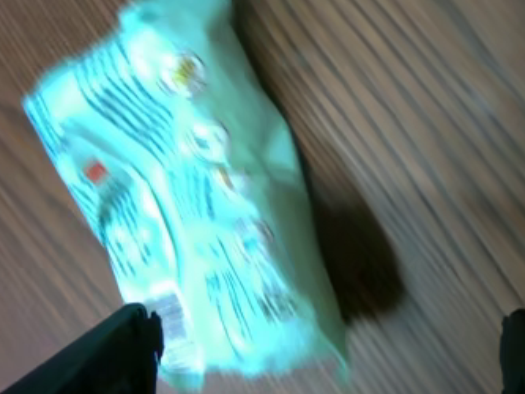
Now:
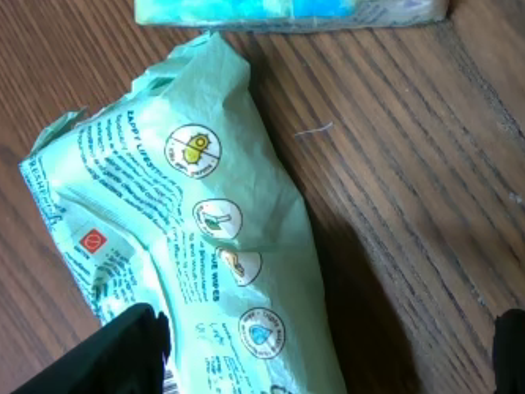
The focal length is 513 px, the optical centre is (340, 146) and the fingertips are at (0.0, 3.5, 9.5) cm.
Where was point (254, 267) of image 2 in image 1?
[244, 186]
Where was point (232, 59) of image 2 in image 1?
out of view
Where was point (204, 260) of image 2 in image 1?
[198, 184]
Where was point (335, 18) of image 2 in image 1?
out of view
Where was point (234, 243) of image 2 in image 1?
[224, 164]
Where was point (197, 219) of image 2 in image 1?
[189, 144]
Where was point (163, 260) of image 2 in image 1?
[160, 188]
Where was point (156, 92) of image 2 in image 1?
[145, 23]
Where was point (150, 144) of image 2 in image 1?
[142, 72]
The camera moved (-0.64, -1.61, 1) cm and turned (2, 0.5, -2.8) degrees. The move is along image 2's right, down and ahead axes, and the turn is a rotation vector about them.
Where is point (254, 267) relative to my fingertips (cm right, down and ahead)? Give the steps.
Match in image 1: (244, 186)
Lens distortion: small
Corrected for the turn = (244, 186) rotated by (-2, -0.5, 2.8) degrees = (237, 199)
Disparity in y = 199 - 267 = -68 px
Pixels from centre = 199 - 146 = 53 px
Depth = (focal length * move down - pixels from centre * move ahead) / disparity = (513 * (-1.61) - 53 * 1) / (-68) = (-825.93 - 53) / (-68) = -878.93 / (-68) = 12.9 cm
Right of the camera = (x - centre x) * depth / focal length = (254 - 340) * 12.9 / 513 = -2.2 cm
Down from the camera = (y - centre y) * depth / focal length = (267 - 146) * 12.9 / 513 = 3.0 cm
From the fingertips = (right, down, depth) - fingertips = (-2.2, 3.0, 12.9) - (0.0, 3.5, 9.5) = (-2.2, -0.5, 3.4) cm
Between the fingers? no
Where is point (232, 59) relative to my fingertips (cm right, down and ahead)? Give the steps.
Match in image 1: out of view, so can't triangulate
Depth ≈ 12.6 cm
Right of the camera = (x - centre x) * depth / focal length = (232 - 340) * 12.6 / 513 = -2.7 cm
Down from the camera = (y - centre y) * depth / focal length = (59 - 146) * 12.6 / 513 = -2.1 cm
From the fingertips = (right, down, depth) - fingertips = (-2.7, -2.1, 12.6) - (0.0, 3.5, 9.5) = (-2.7, -5.6, 3.1) cm
Between the fingers? no
